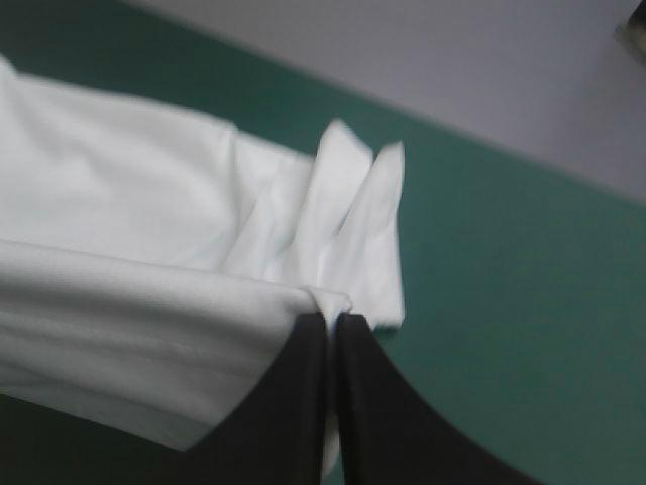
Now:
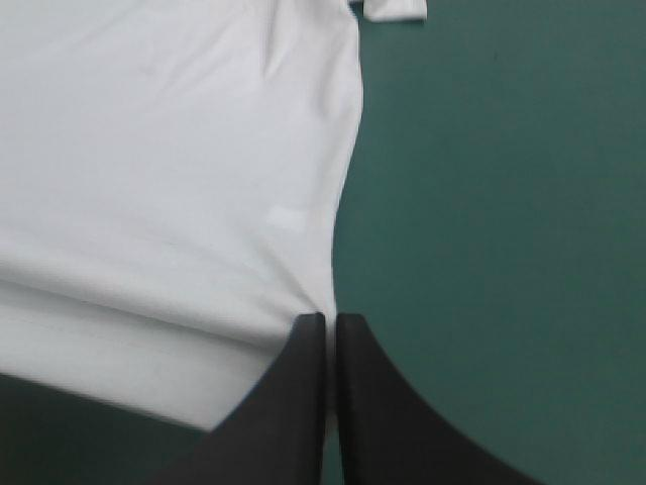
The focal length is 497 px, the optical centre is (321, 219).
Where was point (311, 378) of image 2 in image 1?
on the gripper
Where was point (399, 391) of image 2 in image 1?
on the gripper
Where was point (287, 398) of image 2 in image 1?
on the gripper
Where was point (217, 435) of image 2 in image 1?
on the gripper
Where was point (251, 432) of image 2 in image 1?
on the gripper
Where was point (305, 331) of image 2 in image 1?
on the gripper
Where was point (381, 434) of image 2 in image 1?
on the gripper
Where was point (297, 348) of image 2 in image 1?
on the gripper
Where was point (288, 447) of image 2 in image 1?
on the gripper
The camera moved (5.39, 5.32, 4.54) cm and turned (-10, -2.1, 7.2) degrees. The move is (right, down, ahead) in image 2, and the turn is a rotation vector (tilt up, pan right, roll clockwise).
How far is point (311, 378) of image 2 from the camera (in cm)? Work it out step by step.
Same point in image 1: it moves with the camera, so can't triangulate
Depth ≈ 8.9 cm
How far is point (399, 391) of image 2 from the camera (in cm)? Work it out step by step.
Same point in image 1: it moves with the camera, so can't triangulate
Depth ≈ 8.5 cm
